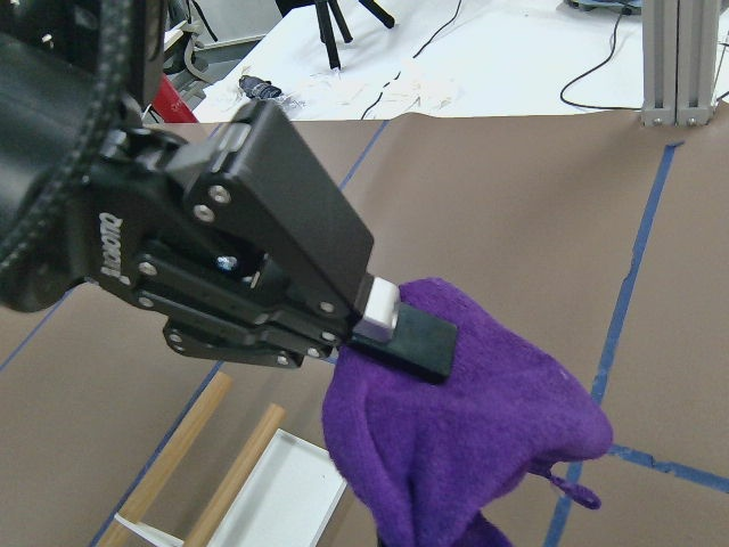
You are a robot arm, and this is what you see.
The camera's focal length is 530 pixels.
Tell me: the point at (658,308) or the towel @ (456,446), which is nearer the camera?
the towel @ (456,446)
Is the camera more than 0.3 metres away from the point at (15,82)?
no
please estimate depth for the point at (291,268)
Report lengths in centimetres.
roughly 15.7 centimetres
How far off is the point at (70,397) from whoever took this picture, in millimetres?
roughly 695 millimetres
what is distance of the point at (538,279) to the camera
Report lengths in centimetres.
roughly 52.1 centimetres
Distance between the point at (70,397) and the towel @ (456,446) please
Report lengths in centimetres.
roughly 68.3 centimetres
